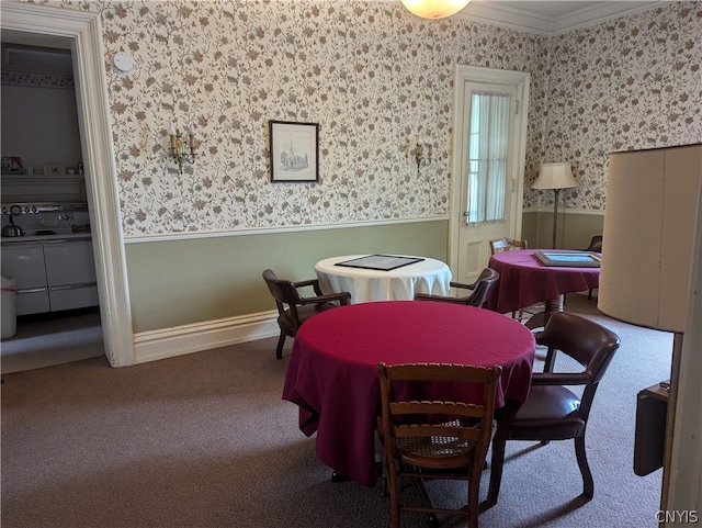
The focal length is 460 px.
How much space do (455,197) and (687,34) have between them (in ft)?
8.59

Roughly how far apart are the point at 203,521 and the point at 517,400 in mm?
1382

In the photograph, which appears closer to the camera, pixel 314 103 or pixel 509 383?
pixel 509 383

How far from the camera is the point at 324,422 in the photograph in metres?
1.80

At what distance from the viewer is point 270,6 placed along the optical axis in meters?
3.82

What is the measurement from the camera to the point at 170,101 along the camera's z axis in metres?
3.55

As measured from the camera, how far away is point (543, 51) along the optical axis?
5.66 meters

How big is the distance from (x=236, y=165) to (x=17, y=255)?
8.64 ft

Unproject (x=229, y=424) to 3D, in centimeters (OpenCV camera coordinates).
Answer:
(-71, 94, 273)

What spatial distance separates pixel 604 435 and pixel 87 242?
5090 millimetres

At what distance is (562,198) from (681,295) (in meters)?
5.37

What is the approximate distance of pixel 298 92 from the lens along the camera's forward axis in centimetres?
407

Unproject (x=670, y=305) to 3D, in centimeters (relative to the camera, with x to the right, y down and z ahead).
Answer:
(62, 8, 90)

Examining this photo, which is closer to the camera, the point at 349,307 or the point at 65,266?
the point at 349,307

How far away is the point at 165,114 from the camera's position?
3549 mm

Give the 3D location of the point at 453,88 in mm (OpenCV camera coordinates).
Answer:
(1096, -1876, 4969)

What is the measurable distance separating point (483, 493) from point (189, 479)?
138 cm

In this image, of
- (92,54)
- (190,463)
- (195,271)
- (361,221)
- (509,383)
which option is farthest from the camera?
(361,221)

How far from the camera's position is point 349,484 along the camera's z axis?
215cm

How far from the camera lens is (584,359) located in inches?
80.8

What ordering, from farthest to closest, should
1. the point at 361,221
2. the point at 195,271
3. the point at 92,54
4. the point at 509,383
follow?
1. the point at 361,221
2. the point at 195,271
3. the point at 92,54
4. the point at 509,383

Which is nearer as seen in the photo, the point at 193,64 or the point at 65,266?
the point at 193,64

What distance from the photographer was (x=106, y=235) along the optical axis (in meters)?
3.43
